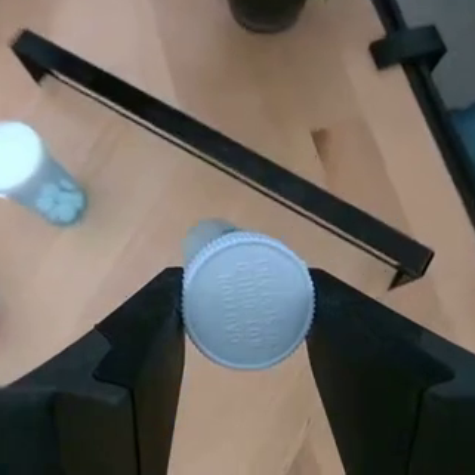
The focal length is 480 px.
Query: What's the camera depth reading for the small bottle @ (x=18, y=173)?
(A) 10.4 centimeters
(B) 17.0 centimeters
Result: B
Query: What's the camera depth reading for the white cap @ (x=249, y=299)?
(A) 5.4 centimeters
(B) 9.9 centimeters
Result: B
Query: how far sideways is the small bottle @ (x=18, y=173) from the tool tip
(A) 7.6 centimeters to the right
(B) 7.6 centimeters to the left
Result: B
